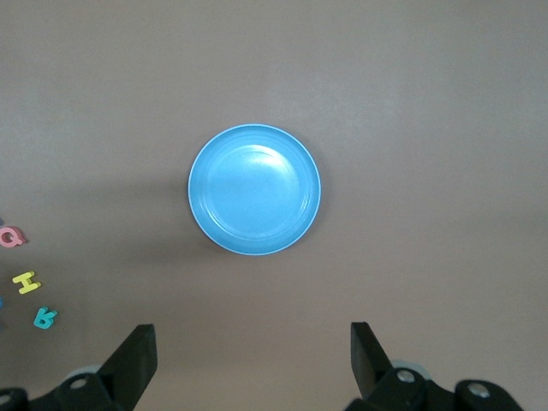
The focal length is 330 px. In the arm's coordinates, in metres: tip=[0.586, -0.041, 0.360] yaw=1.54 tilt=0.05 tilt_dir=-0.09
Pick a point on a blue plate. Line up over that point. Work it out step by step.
Blue plate: at (253, 189)
Spot straight below the gripper: (267, 207)
Error right in the picture ≈ -0.020 m
Error up in the picture ≈ 0.027 m
Picture right, in the arm's axes = (cos(yaw), sin(yaw)) = (cos(1.54), sin(1.54)) = (0.031, 1.000)
Picture up, in the arm's axes = (-sin(yaw), cos(yaw)) = (-1.000, 0.031)
Move = error right * picture right + error up * picture up = -0.020 * (0.031, 1.000) + 0.027 * (-1.000, 0.031) = (-0.028, -0.019) m
Goal = tip + move = (0.586, -0.041) + (-0.028, -0.019) = (0.558, -0.060) m
Length of the move = sqrt((-0.028)^2 + (-0.019)^2) = 0.034 m
Lined up to begin with (within 0.02 m)? 0.034 >= 0.02, so no
